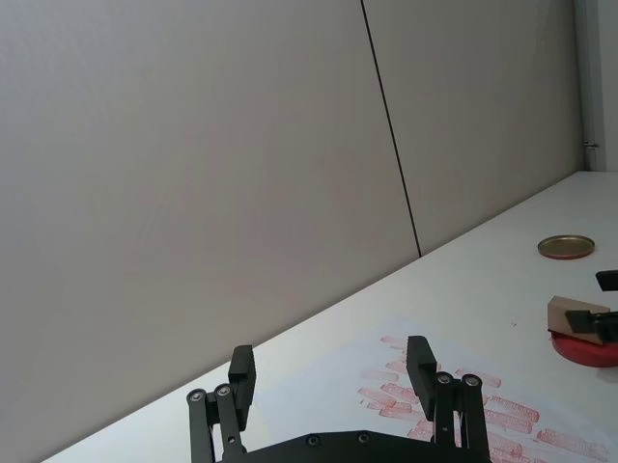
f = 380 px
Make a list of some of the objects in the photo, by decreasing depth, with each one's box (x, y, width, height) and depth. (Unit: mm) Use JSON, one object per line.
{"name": "gold metal lid", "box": [538, 234, 57, 25], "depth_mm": 521}
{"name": "white paper sheet", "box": [257, 319, 361, 144], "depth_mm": 385}
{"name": "red ink pad", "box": [551, 333, 67, 35], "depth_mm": 341}

